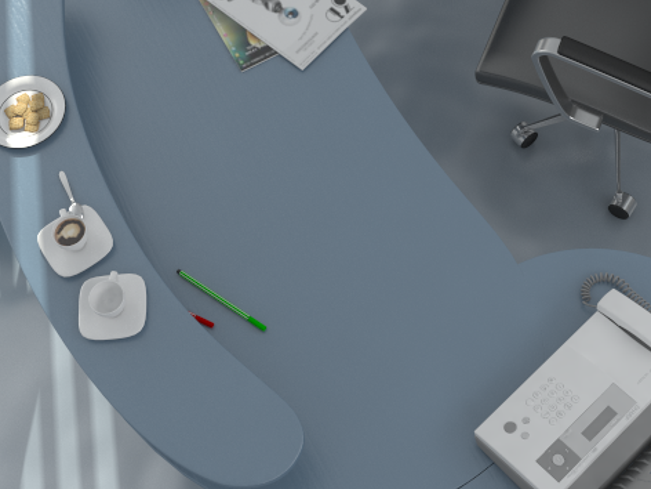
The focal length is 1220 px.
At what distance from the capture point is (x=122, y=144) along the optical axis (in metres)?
2.45

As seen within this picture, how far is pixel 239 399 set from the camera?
2.07m

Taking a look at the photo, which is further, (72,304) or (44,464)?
(44,464)

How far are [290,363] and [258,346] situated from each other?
68mm

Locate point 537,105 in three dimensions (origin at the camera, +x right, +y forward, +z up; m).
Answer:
(0.57, 3.27, 0.37)

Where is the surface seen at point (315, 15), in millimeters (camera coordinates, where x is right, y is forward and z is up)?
(-22, 2529, 477)

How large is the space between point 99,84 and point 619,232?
1380 mm

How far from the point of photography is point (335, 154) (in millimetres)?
2399

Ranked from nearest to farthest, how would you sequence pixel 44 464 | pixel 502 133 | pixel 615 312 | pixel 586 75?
pixel 615 312
pixel 586 75
pixel 44 464
pixel 502 133

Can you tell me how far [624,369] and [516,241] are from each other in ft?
3.40

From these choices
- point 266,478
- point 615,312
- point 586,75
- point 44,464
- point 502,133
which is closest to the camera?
point 266,478

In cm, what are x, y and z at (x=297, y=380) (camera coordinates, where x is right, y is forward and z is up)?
(-5, 222, -24)

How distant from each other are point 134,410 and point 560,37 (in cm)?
138

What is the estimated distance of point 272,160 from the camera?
2406mm

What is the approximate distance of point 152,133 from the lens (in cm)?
245

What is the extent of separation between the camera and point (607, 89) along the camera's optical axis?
2789 millimetres

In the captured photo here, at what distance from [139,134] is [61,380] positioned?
87 centimetres

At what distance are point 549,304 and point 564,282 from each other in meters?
0.05

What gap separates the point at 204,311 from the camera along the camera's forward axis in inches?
90.1

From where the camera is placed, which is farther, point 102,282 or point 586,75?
point 586,75

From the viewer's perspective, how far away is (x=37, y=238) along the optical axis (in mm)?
2204

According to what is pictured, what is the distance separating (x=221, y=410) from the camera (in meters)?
2.06

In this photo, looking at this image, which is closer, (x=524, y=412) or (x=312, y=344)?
(x=524, y=412)
